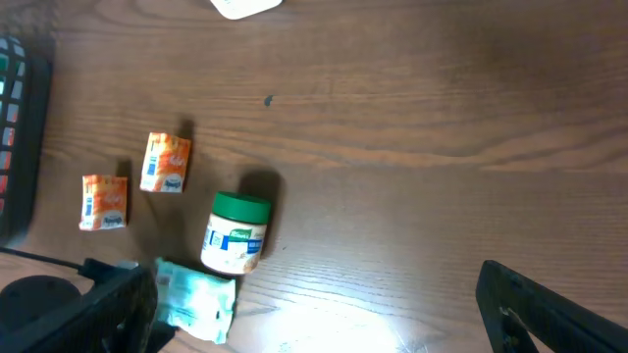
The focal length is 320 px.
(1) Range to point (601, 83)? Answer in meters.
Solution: Roughly 0.32m.
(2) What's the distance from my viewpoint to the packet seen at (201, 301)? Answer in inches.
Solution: 16in.
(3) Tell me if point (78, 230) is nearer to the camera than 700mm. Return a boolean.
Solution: True
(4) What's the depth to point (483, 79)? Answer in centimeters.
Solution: I'd estimate 35cm.
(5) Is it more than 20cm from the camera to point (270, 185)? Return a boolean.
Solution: True
